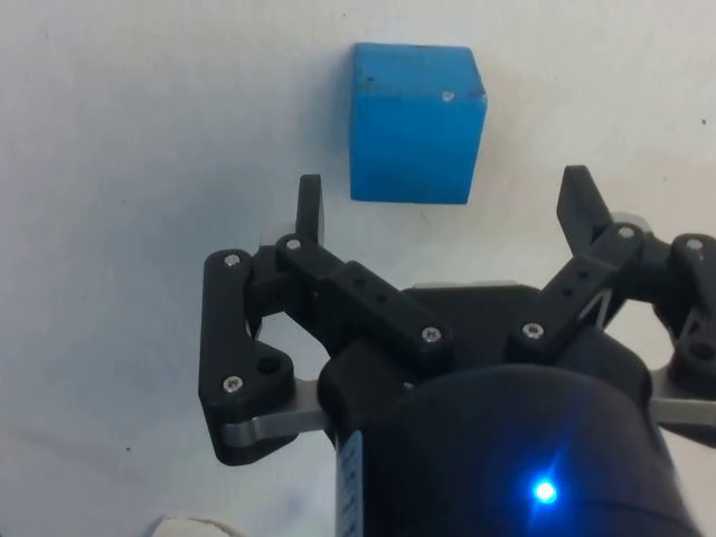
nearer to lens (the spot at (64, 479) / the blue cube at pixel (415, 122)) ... blue cube at pixel (415, 122)
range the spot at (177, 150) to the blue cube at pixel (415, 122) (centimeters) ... 13
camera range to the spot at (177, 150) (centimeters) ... 33
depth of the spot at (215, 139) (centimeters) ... 32
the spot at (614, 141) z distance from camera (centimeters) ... 33
